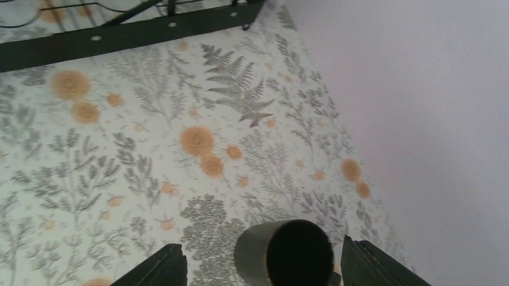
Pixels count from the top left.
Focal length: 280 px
Would the fingers be to the left of the black cup near (283, 249) in this picture? Return a boolean.
=> true
Which way across the photo must the rack near (156, 21) be dragged so that it reaches the black cup near (283, 249)? Answer right or left.
=> right
Tell me if the rack near (156, 21) is up or down from the black cup near (283, 249) in this photo.
=> up
